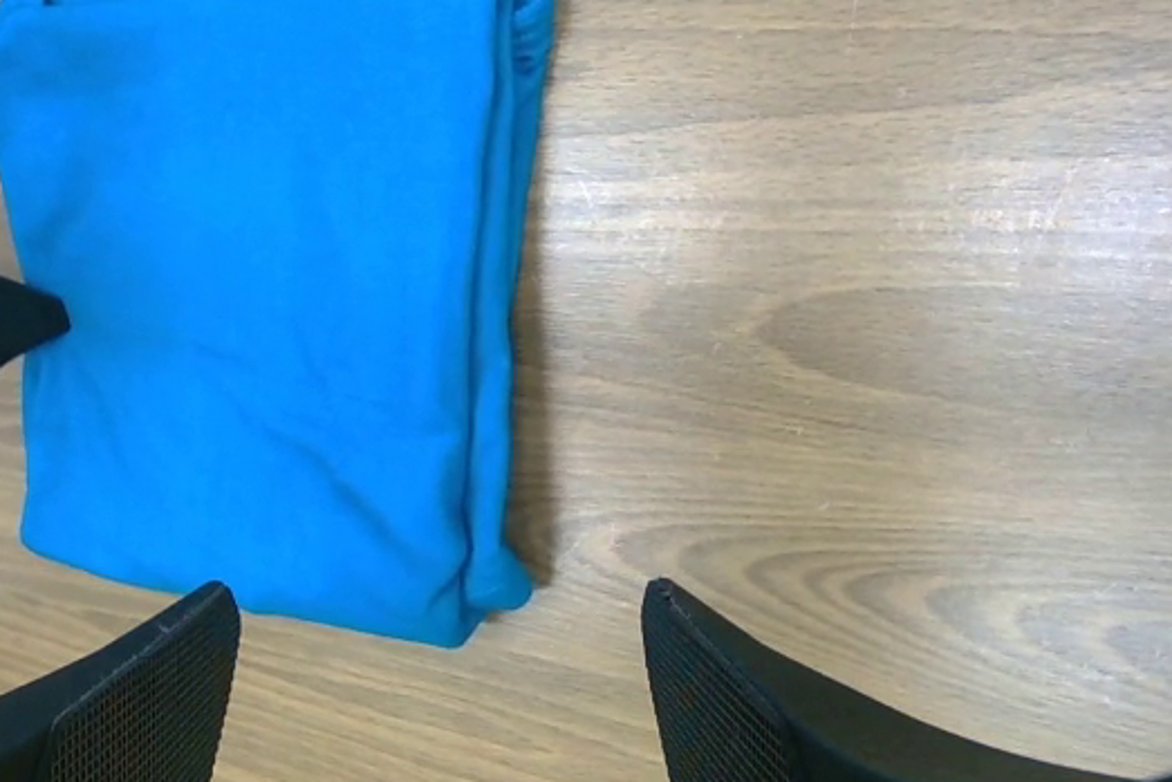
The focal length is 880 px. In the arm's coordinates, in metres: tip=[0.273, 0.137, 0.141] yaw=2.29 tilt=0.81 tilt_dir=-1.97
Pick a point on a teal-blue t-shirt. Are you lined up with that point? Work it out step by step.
Teal-blue t-shirt: at (267, 175)
Spot straight below the gripper: (628, 485)
Gap right in the picture ≈ -0.115 m
Gap up in the picture ≈ 0.097 m
Picture right, in the arm's axes = (cos(yaw), sin(yaw)) = (cos(2.29), sin(2.29)) = (-0.659, 0.752)
Picture up, in the arm's axes = (-sin(yaw), cos(yaw)) = (-0.752, -0.659)
Move = gap right · picture right + gap up · picture up = -0.115 · (-0.659, 0.752) + 0.097 · (-0.752, -0.659) = (0.003, -0.150) m
Goal = tip + move = (0.273, 0.137) + (0.003, -0.150) = (0.276, -0.013) m
Length of the move = √(0.003² + (-0.150)²) = 0.150 m
Lined up (within 0.02 m)? 0.150 ≥ 0.02, so no
